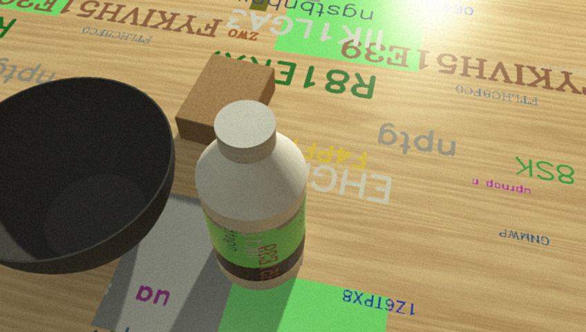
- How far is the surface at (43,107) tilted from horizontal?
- approx. 78°
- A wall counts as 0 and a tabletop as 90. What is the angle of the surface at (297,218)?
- approx. 0°
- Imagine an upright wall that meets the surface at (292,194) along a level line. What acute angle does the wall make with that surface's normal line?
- approx. 57°
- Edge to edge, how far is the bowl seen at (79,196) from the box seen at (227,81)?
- approx. 32 mm
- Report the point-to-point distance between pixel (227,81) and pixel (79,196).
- approx. 143 mm
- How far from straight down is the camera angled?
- approx. 35°
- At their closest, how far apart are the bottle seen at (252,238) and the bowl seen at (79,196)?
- approx. 21 mm
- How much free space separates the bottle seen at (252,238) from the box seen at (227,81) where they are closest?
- approx. 50 mm
